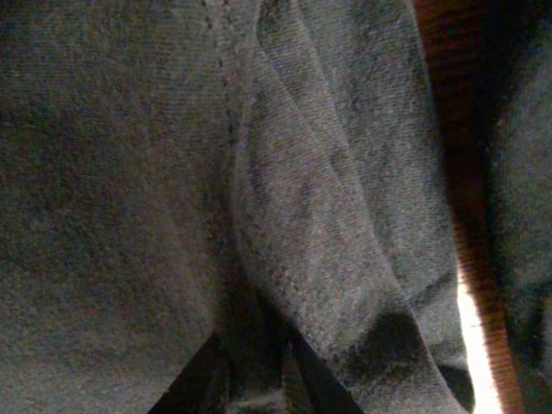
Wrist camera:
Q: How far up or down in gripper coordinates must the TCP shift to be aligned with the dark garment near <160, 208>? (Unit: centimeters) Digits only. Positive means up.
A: 3.6
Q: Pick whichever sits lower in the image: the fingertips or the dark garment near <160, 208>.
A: the fingertips
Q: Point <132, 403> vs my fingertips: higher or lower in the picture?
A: lower
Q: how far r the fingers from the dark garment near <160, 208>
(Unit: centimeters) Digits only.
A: 4.3
